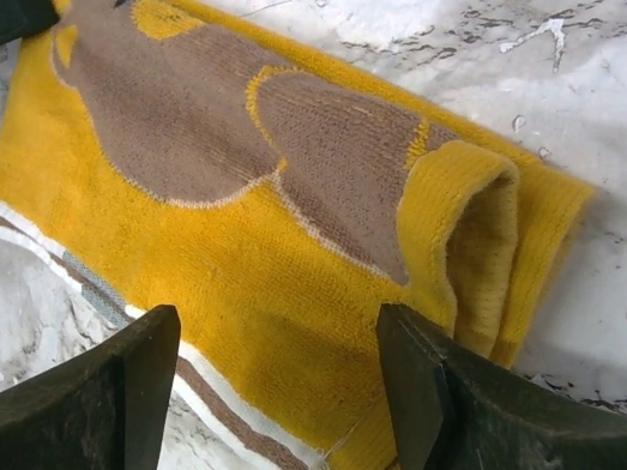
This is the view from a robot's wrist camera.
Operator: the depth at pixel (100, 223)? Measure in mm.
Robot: 213 mm.
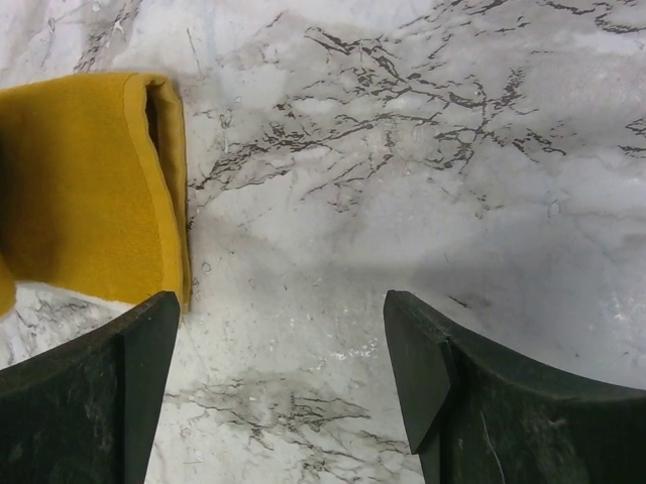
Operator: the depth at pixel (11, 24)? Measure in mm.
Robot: 256 mm.
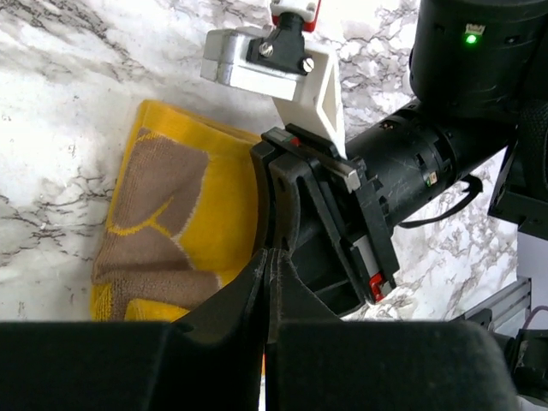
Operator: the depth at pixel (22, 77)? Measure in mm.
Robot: 189 mm.
